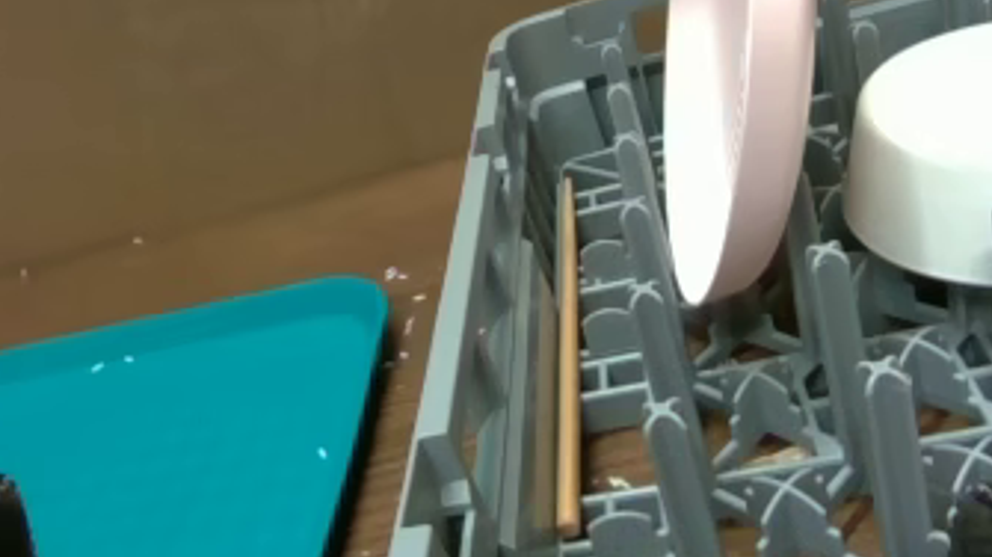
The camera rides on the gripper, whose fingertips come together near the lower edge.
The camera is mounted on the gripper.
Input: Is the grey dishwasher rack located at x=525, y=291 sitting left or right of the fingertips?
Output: Right
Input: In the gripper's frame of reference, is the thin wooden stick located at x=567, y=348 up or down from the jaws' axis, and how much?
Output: Down 5.9 inches
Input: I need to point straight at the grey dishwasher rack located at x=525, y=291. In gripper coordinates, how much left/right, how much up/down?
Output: Right 0.5 inches, then down 4.7 inches
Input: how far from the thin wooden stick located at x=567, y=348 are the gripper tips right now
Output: Approx. 11.6 inches
